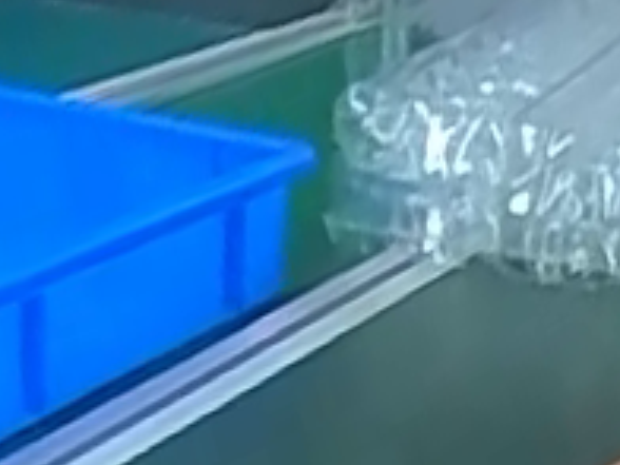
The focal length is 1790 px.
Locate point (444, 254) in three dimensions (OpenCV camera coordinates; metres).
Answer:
(0.071, 0.012, 0.945)

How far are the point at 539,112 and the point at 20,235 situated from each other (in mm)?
325

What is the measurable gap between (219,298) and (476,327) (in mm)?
131

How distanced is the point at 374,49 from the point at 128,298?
28.68 inches

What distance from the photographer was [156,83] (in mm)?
1322

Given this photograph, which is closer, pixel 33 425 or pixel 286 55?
pixel 33 425

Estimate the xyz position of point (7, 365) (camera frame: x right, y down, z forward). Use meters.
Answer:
(-0.124, 0.055, 0.744)

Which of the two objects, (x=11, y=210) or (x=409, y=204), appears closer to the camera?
(x=409, y=204)

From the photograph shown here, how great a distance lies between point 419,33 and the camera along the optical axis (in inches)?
60.34

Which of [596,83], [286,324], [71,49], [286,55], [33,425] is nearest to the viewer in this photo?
[33,425]

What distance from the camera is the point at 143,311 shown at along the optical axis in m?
0.823

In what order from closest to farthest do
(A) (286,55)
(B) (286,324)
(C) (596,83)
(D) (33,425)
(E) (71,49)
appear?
(D) (33,425), (B) (286,324), (C) (596,83), (E) (71,49), (A) (286,55)

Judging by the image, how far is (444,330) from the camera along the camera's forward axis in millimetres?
889

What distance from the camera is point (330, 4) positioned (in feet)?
4.986

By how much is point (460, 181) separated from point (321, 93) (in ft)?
1.761

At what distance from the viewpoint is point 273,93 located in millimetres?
1412

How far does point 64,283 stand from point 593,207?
0.940ft

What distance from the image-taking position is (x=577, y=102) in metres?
1.010

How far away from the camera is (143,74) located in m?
1.319

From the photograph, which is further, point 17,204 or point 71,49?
point 71,49

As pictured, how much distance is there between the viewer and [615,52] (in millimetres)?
1105

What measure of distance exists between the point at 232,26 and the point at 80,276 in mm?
706

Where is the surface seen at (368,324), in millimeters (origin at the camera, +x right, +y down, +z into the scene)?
(29, 45, 875)
